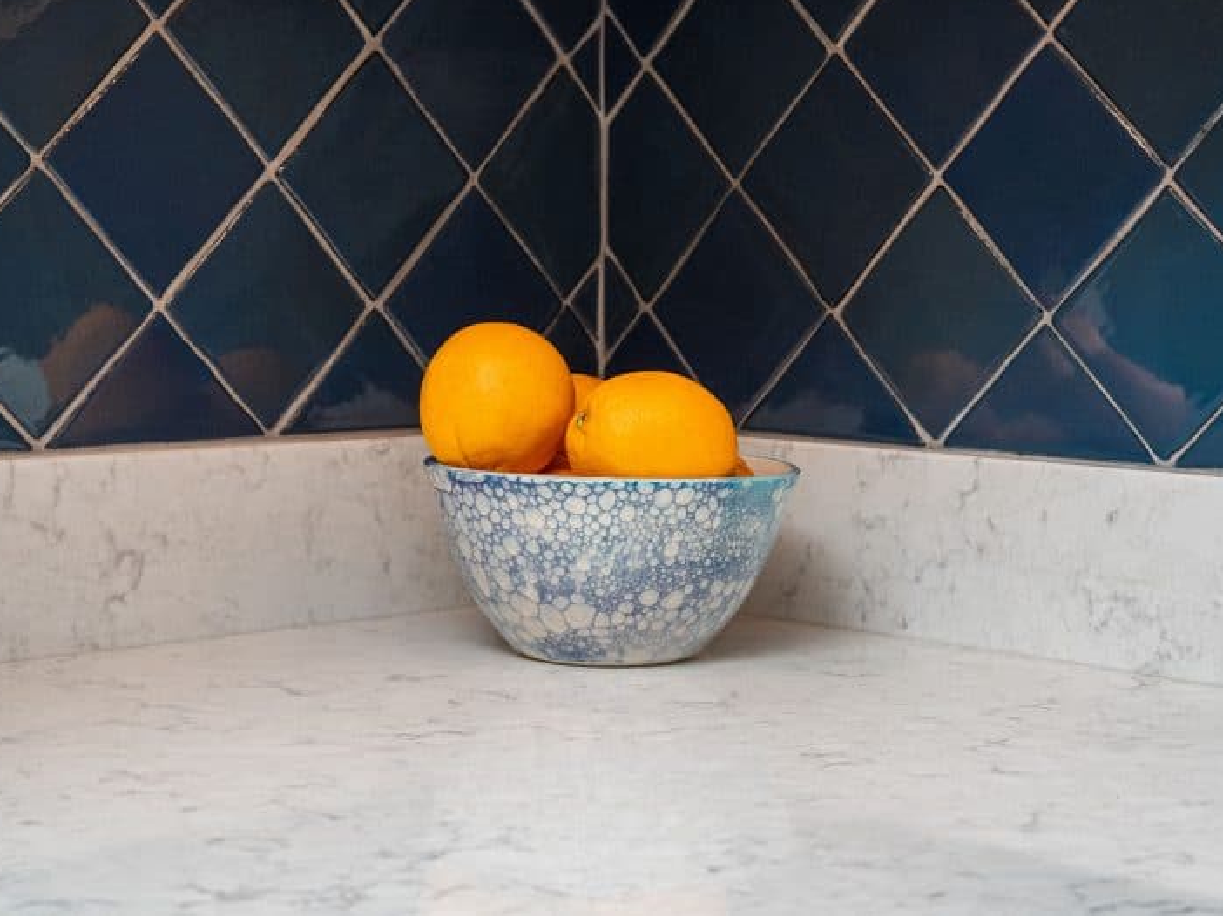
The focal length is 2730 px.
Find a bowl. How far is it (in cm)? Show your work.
Pixel: (608, 556)
Edges: (455, 556), (769, 552)
Apparent size = √((769 - 455)² + (556 - 552)²) = 314 px
Physical size ≈ 14.9 cm
Distance = focal length × physical size / apparent size = 2730 × 14.9 / 314 = 129.5 cm
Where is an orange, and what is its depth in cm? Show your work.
Pixel: (652, 429)
Edges: (568, 429), (734, 431)
Apparent size = √((734 - 568)² + (431 - 429)²) = 166 px
Physical size ≈ 7.9 cm
Distance = focal length × physical size / apparent size = 2730 × 7.9 / 166 = 129.9 cm
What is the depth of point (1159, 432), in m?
1.317
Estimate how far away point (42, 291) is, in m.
1.343
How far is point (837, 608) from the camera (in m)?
1.441
